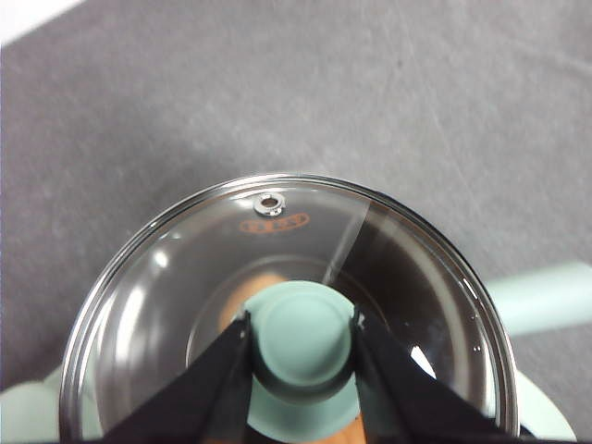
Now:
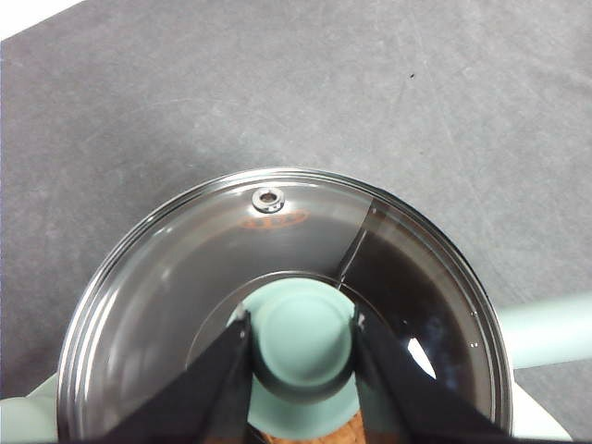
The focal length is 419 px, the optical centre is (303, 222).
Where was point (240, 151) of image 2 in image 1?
[235, 145]
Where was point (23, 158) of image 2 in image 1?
[27, 161]
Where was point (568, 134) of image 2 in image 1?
[553, 115]
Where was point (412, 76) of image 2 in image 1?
[399, 64]
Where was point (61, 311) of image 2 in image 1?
[71, 304]
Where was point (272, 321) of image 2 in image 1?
moved
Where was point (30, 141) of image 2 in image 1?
[32, 144]
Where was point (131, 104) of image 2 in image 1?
[128, 104]
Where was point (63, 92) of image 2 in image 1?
[61, 94]
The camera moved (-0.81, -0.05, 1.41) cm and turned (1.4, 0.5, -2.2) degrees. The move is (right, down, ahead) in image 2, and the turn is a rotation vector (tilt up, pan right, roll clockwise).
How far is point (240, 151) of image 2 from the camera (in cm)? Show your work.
Match in image 1: (235, 145)
Lens distortion: small
With the camera's turn undone = (235, 145) rotated by (-1.4, -0.5, 2.2) degrees = (234, 153)
Parallax in x = 234 - 240 = -6 px, too small to triangulate
Depth: about 36.2 cm
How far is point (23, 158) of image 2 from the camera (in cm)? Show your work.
Match in image 1: (27, 161)
Lens distortion: small
With the camera's turn undone = (27, 161) rotated by (-1.4, -0.5, 2.2) degrees = (25, 160)
Parallax in x = 25 - 23 = 2 px, too small to triangulate
Depth: about 34.5 cm
